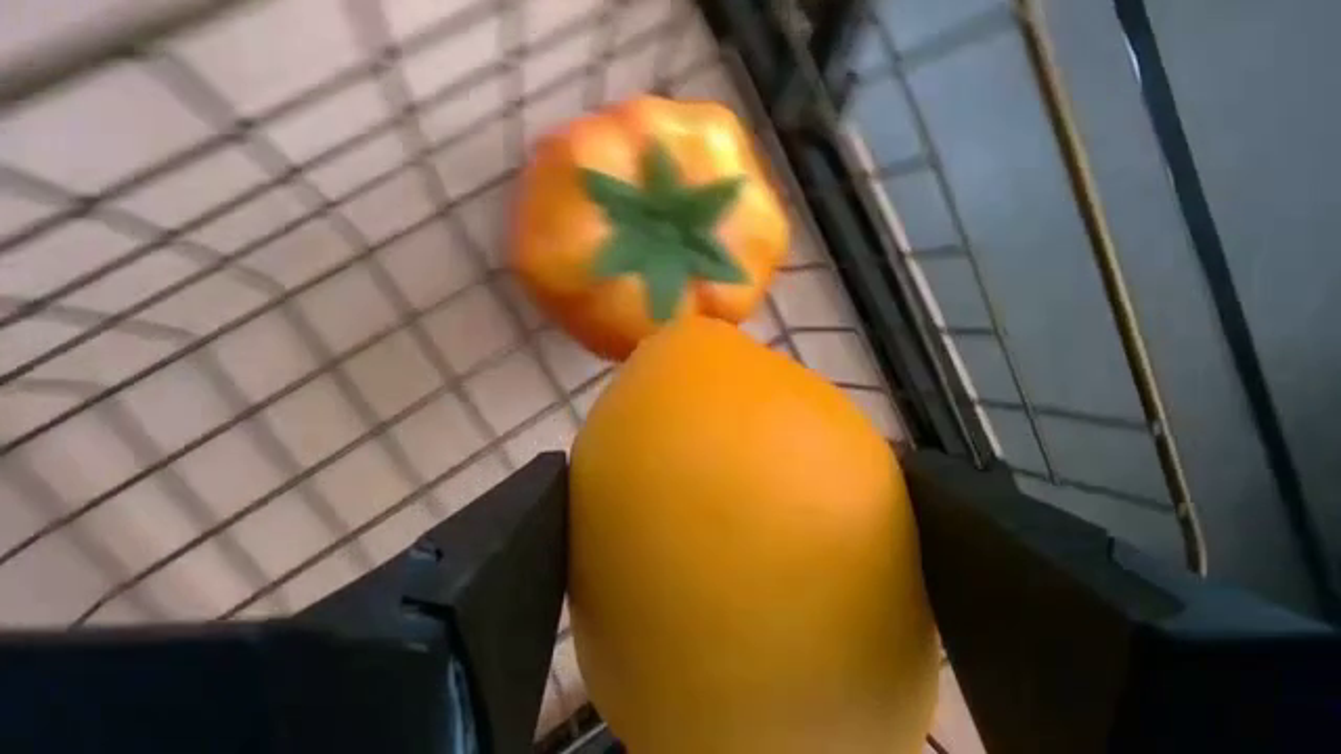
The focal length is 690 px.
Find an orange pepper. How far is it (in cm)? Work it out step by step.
Position in the image: (650, 233)
Edges: (519, 272), (767, 180)
Span in the image = sqrt((767 - 519)^2 + (272 - 180)^2) = 265 px
True span ≈ 7.2 cm
Depth = focal length * true span / span in the image = 690 * 7.2 / 265 = 18.7 cm
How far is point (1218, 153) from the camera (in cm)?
143.4
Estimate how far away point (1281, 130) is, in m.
1.479
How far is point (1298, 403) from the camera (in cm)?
163.0
